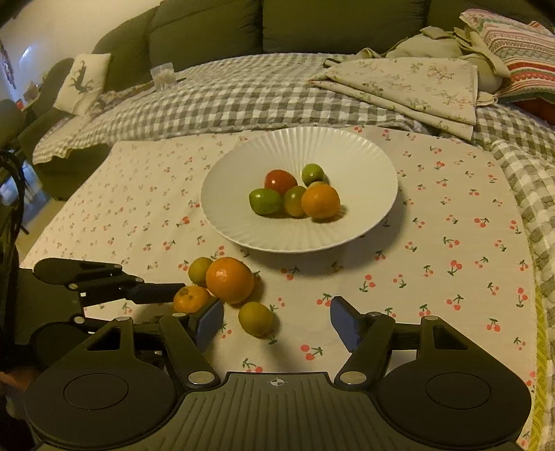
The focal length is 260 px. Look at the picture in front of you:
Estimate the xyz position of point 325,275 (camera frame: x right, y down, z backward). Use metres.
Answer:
(0.042, 0.032, -0.228)

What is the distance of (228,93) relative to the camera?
1.474 ft

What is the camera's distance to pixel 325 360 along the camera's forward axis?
0.180 meters

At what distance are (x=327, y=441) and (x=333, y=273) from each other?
195 millimetres

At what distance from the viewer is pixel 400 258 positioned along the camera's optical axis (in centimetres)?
22.3

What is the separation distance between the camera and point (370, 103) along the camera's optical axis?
1.213 feet

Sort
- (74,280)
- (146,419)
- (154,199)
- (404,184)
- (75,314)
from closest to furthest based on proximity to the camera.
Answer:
(146,419)
(75,314)
(74,280)
(404,184)
(154,199)

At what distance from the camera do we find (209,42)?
782 millimetres

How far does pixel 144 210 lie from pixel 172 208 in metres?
0.056

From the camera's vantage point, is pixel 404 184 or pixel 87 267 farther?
pixel 404 184

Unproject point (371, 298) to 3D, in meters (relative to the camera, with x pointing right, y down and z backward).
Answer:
(0.078, 0.050, -0.205)

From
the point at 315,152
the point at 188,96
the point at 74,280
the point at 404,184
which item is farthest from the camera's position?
the point at 188,96

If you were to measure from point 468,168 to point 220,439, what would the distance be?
365 mm

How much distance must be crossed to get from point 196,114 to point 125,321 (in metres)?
0.486

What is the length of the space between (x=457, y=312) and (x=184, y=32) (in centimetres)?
124.9

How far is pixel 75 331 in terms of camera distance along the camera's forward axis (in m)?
0.117

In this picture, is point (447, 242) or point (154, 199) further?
point (154, 199)

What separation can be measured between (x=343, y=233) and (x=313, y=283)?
2.01 inches

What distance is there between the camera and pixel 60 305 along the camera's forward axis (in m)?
0.128

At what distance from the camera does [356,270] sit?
0.225m

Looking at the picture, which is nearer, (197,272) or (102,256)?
(197,272)

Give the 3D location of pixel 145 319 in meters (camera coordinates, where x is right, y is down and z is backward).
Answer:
(-0.134, 0.080, -0.227)

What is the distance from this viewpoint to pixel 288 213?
269 mm
